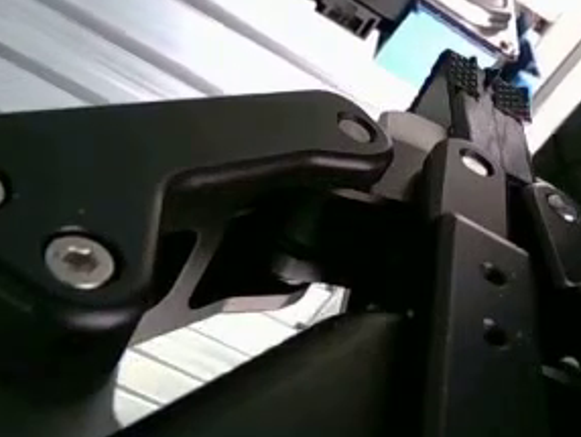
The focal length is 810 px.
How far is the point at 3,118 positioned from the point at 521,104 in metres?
0.101

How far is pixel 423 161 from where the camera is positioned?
126mm

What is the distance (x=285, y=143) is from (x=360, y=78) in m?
0.296

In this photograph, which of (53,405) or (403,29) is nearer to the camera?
(53,405)

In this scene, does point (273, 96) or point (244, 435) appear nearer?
point (244, 435)

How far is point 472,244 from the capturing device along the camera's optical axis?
96 mm

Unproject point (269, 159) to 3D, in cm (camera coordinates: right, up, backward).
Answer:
(-0.2, 0.7, -10.0)

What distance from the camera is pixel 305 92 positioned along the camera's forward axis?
11.6 cm

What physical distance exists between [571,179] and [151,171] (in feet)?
4.465

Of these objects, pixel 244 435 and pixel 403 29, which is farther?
pixel 403 29

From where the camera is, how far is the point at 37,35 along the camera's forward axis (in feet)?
1.344

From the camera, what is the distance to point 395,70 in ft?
0.687

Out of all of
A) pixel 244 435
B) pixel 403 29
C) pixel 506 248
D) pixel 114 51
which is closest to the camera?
pixel 244 435

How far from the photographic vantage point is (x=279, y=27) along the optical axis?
0.382 meters

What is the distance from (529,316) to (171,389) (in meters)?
0.492

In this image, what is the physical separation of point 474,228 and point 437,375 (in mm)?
29

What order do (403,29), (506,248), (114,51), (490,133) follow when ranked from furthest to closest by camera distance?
(114,51), (403,29), (490,133), (506,248)

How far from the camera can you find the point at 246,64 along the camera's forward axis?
0.398 metres

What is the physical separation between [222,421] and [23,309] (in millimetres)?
19

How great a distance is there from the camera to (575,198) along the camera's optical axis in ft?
4.504

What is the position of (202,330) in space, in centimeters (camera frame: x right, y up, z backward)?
(-5.3, -6.9, -52.1)

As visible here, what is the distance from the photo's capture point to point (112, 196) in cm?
8.4

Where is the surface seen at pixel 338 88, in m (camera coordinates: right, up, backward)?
(0.024, 0.065, -0.397)
